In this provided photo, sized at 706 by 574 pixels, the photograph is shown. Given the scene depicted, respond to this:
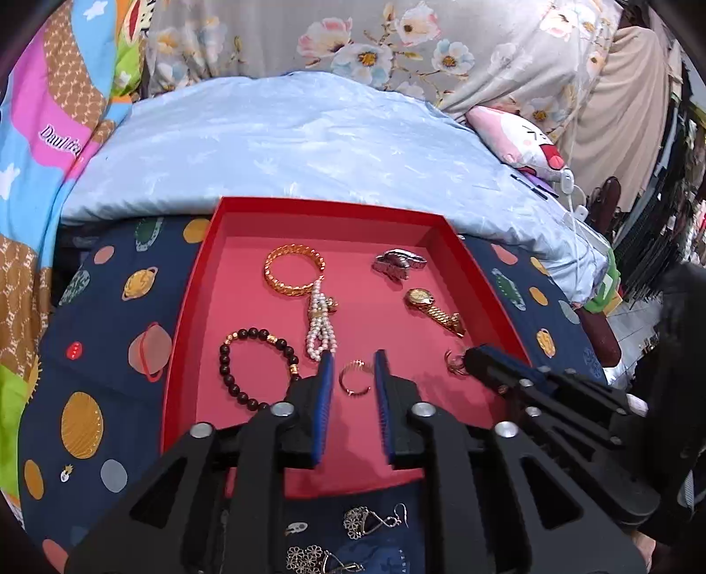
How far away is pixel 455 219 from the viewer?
0.342m

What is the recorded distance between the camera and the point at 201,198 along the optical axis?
0.818 feet

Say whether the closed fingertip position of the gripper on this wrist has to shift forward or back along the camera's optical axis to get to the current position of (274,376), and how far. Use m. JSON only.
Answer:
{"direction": "forward", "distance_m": 0.047}

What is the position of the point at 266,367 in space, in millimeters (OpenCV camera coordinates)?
(-62, 57, 181)

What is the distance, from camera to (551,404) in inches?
3.72

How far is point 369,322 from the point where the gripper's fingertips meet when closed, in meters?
0.100

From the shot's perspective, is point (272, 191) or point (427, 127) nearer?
point (272, 191)

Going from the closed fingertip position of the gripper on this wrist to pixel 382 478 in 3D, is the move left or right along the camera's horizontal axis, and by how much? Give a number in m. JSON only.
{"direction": "right", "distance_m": 0.019}

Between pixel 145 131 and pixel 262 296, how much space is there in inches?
17.58

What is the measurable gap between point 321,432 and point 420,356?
0.533 feet

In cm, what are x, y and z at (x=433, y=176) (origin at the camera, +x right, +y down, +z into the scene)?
(13.4, -18.5, 41.8)

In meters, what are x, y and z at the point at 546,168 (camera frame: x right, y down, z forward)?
(0.708, -0.433, 0.740)

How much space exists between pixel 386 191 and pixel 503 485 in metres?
0.333

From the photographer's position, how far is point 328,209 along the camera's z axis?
26.1cm

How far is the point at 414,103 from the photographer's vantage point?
0.853 metres

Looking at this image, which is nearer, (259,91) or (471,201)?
(471,201)

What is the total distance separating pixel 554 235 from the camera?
0.433 m

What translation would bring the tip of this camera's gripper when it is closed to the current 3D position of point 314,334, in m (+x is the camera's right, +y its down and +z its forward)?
(-0.028, 0.000, 0.067)

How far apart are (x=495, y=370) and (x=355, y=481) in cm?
11.0

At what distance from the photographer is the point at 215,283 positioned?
218 mm

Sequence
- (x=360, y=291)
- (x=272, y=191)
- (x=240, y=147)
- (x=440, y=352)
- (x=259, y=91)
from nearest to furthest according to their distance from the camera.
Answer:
(x=440, y=352)
(x=360, y=291)
(x=272, y=191)
(x=240, y=147)
(x=259, y=91)

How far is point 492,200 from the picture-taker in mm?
429

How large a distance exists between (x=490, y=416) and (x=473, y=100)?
1.122m

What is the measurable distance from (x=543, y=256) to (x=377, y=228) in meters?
0.352

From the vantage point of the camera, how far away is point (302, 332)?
20.8 cm

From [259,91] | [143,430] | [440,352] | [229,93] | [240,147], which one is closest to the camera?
[143,430]

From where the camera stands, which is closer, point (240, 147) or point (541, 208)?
point (240, 147)
